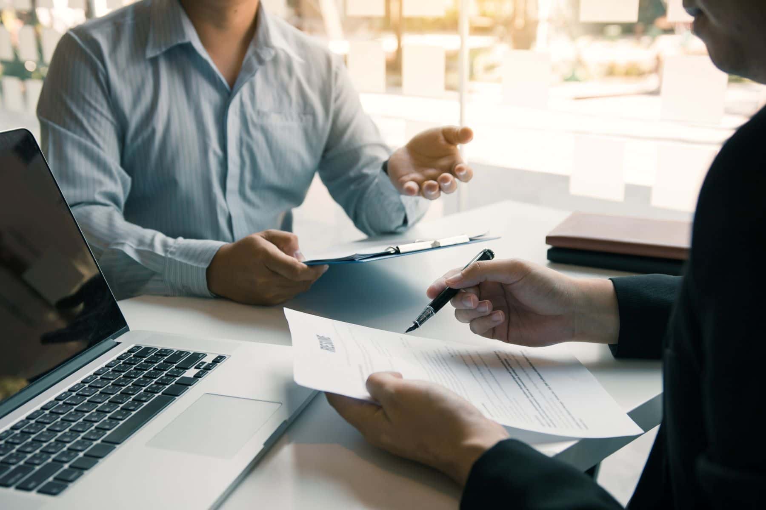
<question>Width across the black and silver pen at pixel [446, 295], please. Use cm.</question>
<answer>1.1 centimetres</answer>
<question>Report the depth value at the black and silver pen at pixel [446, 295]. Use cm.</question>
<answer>96.4 centimetres</answer>
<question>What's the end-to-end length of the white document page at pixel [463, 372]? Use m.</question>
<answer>0.298 metres</answer>
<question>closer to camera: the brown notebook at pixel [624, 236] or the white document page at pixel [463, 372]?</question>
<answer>the white document page</answer>
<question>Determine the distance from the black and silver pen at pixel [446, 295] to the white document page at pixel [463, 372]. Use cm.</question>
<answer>12.5 centimetres</answer>
